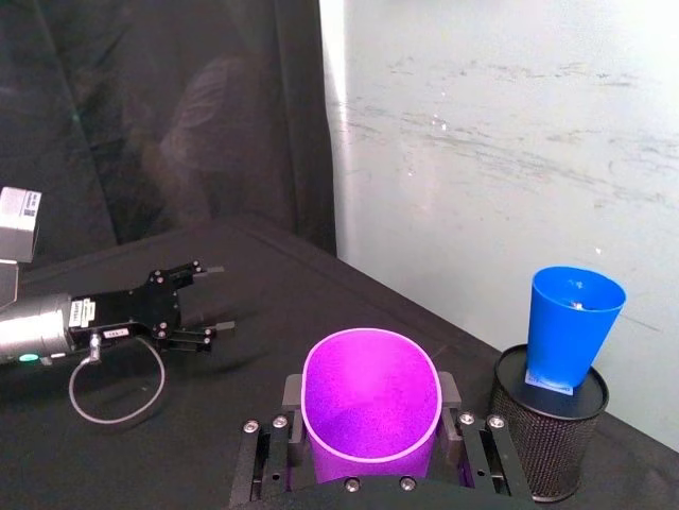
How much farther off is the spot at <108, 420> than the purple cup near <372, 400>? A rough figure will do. The spot at <108, 420> is 0.26 meters farther back.
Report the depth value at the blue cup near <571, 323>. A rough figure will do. Close to 0.29 meters.
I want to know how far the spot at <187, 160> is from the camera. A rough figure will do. The camera is 0.83 meters from the spot at <187, 160>.
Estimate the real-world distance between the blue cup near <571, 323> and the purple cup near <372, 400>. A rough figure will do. Somewhere around 0.19 meters.
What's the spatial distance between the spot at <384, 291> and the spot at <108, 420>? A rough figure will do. Looks like 0.38 meters.
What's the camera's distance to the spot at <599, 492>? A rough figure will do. The depth is 0.35 meters.
